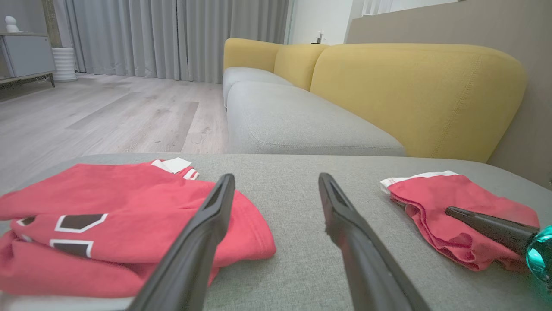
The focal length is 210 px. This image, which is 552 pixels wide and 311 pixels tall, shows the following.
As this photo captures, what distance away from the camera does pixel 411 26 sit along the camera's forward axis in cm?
111.3

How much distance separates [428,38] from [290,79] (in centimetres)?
116.2

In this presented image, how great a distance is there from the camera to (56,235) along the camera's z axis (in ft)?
0.457

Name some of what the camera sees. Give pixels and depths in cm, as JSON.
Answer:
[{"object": "yellow sofa backrest", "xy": [414, 95], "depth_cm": 74.3}]

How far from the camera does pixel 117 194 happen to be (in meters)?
0.202

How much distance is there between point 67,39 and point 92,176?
12.810 ft

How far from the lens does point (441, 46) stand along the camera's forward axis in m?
0.714

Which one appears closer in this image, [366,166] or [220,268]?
[220,268]

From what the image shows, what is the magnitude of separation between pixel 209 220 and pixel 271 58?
2.850 metres

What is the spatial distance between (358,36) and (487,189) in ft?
5.170

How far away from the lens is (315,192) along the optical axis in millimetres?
298

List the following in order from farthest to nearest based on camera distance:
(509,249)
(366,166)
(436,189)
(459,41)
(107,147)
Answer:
(107,147)
(459,41)
(366,166)
(436,189)
(509,249)

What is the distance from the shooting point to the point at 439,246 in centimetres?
21.8

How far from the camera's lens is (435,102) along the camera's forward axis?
0.667 metres

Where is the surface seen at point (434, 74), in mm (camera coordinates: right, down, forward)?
(519, -299, 676)

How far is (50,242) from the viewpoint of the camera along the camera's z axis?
137 mm

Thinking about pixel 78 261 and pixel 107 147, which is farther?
pixel 107 147

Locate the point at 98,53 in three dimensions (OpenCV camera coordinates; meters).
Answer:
(-2.498, -1.564, 2.825)
